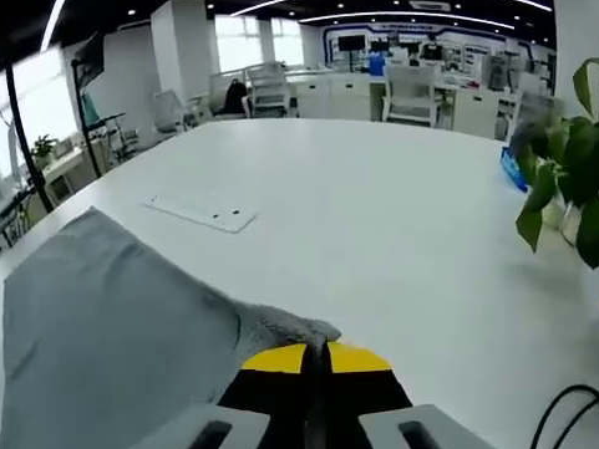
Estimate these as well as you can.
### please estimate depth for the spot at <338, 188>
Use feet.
1.4 ft

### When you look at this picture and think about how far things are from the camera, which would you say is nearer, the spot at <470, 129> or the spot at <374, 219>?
the spot at <374, 219>

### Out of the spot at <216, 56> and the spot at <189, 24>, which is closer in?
the spot at <189, 24>

